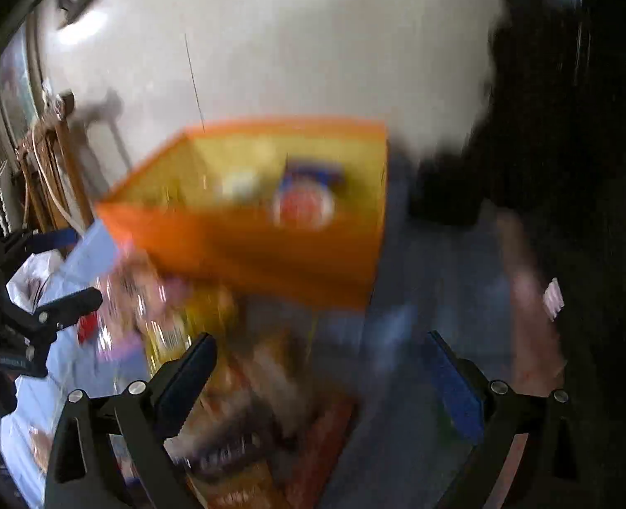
depth of the surface at 123,146
No need to be exact. Write numbers in words.
Four hundred sixty-one millimetres
Determine whether the surface at 345,362 is positioned at a distance of less than 300 millimetres from the camera. Write 1 for yes and 0 for no.
1
How far is the surface at 269,104 from me, looking through this camera? No need to be exact. Write numbers in words.
Three hundred fifty-one millimetres
As seen in the photo, which lies farther from the camera: the surface at 346,457 or the surface at 415,71?
The surface at 415,71
Where along the depth axis is the surface at 224,329, counting from the camera? No need to be exact. Write numbers in words.
Two hundred twenty-five millimetres
Please tell me the depth of the surface at 314,429 as seen from the camera. No need to be exact. Write numbers in words.
One hundred seventy-one millimetres
